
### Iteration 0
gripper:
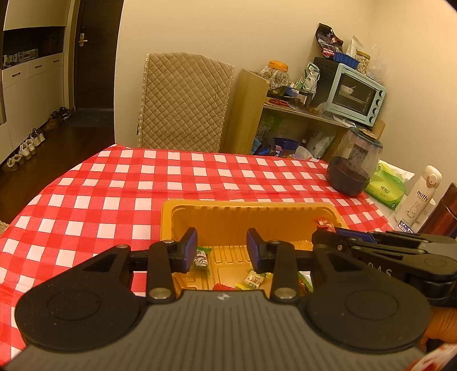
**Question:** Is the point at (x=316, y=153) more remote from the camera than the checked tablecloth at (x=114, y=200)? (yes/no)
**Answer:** yes

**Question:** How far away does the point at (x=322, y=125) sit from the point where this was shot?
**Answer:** 120.5 centimetres

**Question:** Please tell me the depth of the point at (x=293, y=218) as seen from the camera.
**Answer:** 31.1 centimetres

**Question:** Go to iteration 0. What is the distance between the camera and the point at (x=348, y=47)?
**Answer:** 106.2 centimetres

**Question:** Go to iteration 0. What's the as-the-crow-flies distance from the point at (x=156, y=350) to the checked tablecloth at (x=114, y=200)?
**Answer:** 33.1 centimetres


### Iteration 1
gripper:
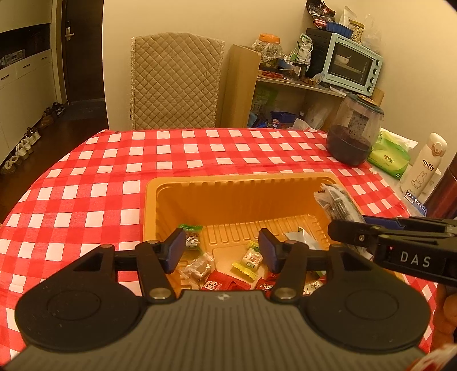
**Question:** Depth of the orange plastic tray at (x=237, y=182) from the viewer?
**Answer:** 26.1 centimetres

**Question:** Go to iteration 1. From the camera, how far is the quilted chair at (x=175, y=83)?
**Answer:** 90.1 centimetres

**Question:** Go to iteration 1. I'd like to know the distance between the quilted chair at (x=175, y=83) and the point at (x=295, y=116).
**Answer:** 71.1 centimetres

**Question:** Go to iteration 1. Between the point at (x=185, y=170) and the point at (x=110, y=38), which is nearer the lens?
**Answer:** the point at (x=185, y=170)

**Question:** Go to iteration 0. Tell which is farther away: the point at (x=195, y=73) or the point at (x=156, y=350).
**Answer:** the point at (x=195, y=73)

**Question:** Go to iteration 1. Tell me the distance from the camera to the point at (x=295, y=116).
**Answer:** 117.6 centimetres

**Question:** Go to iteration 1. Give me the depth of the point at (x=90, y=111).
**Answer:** 215.2 centimetres

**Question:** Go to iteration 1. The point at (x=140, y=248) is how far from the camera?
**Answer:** 9.4 centimetres

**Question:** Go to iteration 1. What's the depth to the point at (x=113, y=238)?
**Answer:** 23.9 centimetres

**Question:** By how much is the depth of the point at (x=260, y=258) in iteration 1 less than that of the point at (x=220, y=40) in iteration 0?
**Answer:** 75.8 centimetres

